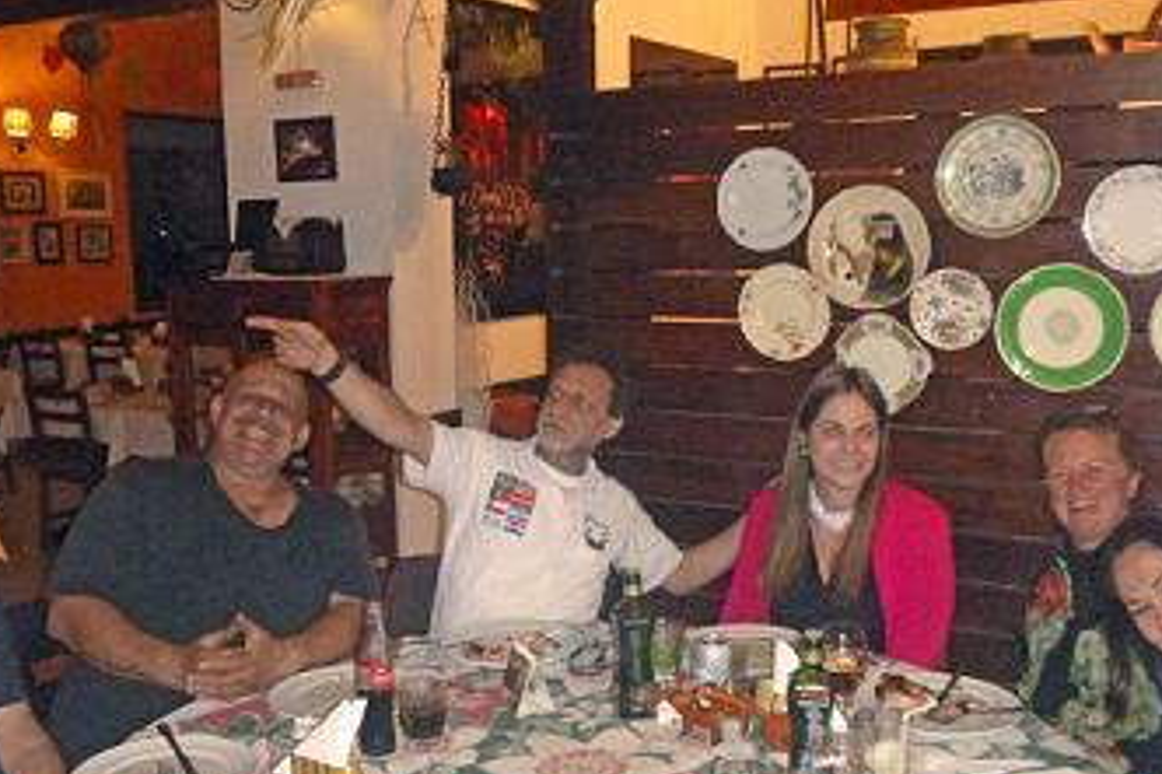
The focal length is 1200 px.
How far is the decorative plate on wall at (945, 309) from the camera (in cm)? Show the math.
Edge pixels: (906, 309), (994, 309)
Actual span: about 26.5 cm
Span in the image = 994 - 906 = 88 px
Distance from the camera = focal length * actual span / span in the image = 1200 * 26.5 / 88 = 361.4 cm
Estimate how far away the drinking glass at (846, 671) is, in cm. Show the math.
Edge pixels: (844, 624), (850, 707)
Actual span: about 15.1 cm
Span in the image = sqrt((850 - 844)^2 + (707 - 624)^2) = 83 px
Distance from the camera = focal length * actual span / span in the image = 1200 * 15.1 / 83 = 218.3 cm
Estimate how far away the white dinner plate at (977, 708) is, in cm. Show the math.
Edge pixels: (914, 718), (1029, 713)
Actual span: about 20.5 cm
Span in the image = sqrt((1029 - 914)^2 + (718 - 713)^2) = 115 px
Distance from the camera = focal length * actual span / span in the image = 1200 * 20.5 / 115 = 213.9 cm
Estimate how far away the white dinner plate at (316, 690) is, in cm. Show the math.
Edge pixels: (267, 705), (355, 681)
Actual span: about 16.6 cm
Span in the image = sqrt((355 - 267)^2 + (705 - 681)^2) = 91 px
Distance from the camera = focal length * actual span / span in the image = 1200 * 16.6 / 91 = 218.9 cm
